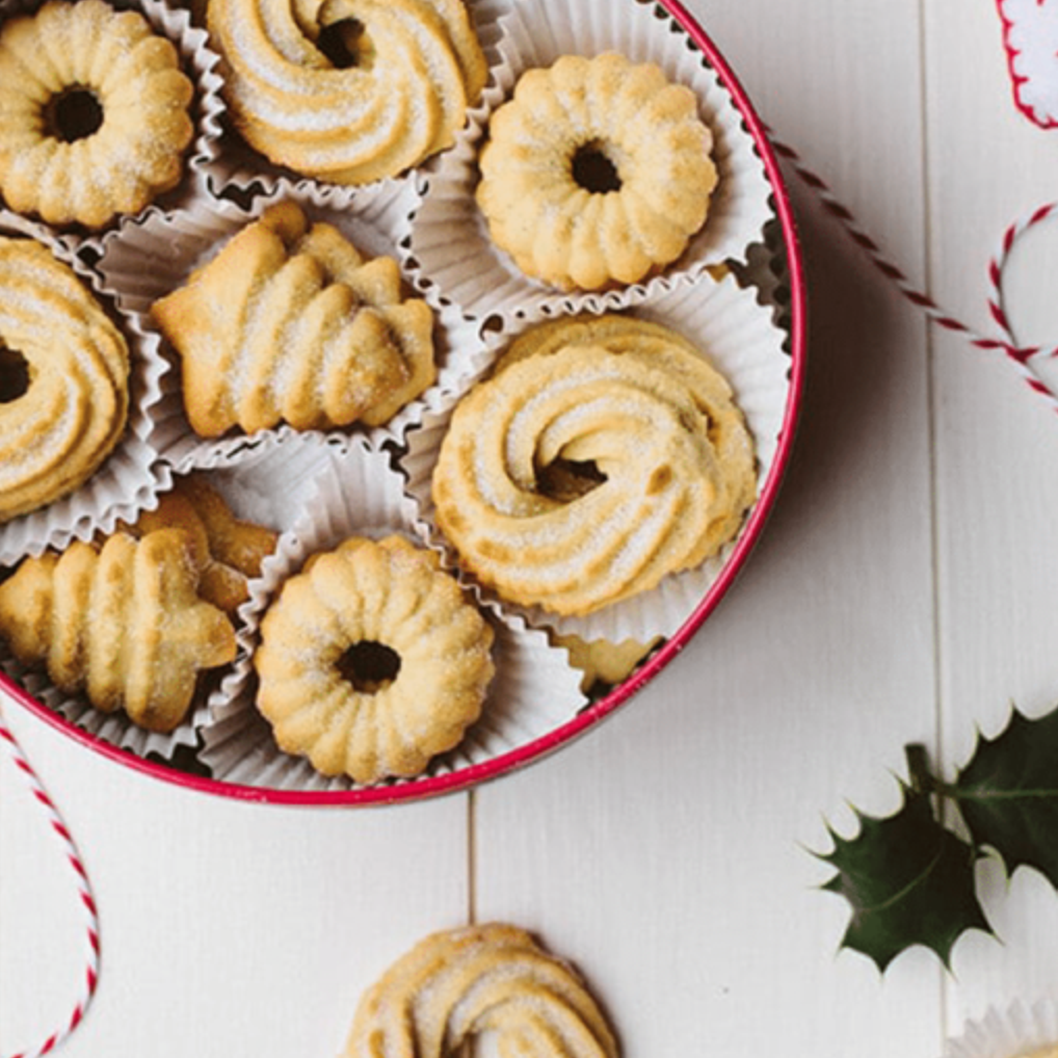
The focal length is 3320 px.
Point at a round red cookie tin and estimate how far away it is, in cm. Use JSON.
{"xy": [470, 323], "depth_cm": 69.4}
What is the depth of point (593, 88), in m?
0.68
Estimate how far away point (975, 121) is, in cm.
72.8
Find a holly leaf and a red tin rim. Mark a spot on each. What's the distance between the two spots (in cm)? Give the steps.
Holly leaf: pixel (905, 882), depth ≈ 70.3 cm
Red tin rim: pixel (790, 252), depth ≈ 65.5 cm
Gap across the image ≈ 13.5 cm
Depth gap = 70.3 - 65.5 = 4.8 cm
Straight-line distance = √(gap across the image² + depth gap²) = √(13.5² + 4.8²) = 14.3 cm
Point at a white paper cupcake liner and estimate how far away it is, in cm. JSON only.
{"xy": [763, 414], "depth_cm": 68.0}
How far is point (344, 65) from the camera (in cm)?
71.3
